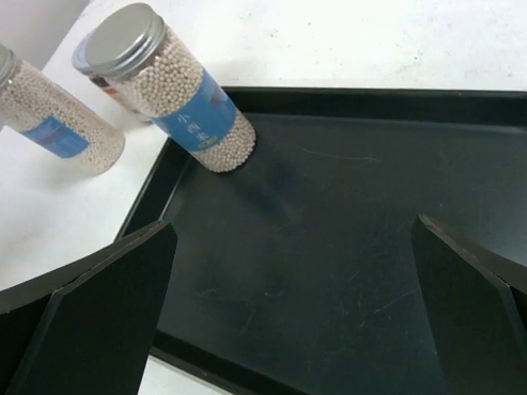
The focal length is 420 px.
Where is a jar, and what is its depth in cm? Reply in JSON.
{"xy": [1, 83], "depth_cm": 35.7}
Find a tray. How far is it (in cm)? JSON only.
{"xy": [294, 307], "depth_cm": 29.9}
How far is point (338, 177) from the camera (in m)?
0.338
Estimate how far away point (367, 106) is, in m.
0.345
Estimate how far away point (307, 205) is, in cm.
33.7
